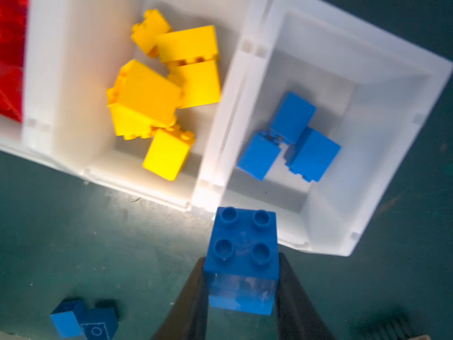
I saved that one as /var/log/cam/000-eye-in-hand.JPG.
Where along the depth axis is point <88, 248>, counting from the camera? The range from the camera to point <88, 248> is 0.261 metres.
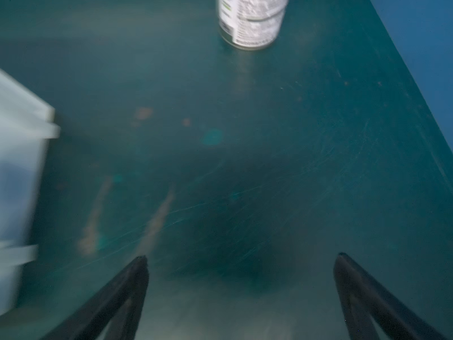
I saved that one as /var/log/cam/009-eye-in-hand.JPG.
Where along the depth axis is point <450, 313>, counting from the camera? The distance from the camera to point <450, 313> is 0.145 metres.
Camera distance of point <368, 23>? Point <368, 23> appears at a camera distance of 0.224 metres.
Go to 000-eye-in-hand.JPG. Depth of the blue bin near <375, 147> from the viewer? The distance from the camera to the blue bin near <375, 147> is 0.141 metres.
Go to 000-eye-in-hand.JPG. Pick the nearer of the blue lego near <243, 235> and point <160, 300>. When the blue lego near <243, 235> and point <160, 300> are compared by distance to the camera, the closer is the blue lego near <243, 235>.
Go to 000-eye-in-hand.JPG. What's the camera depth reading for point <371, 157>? The range from the camera to point <371, 157> is 0.143 metres.
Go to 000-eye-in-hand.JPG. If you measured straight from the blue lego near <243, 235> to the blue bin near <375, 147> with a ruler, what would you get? The direct distance between the blue lego near <243, 235> and the blue bin near <375, 147> works out to 0.127 metres.
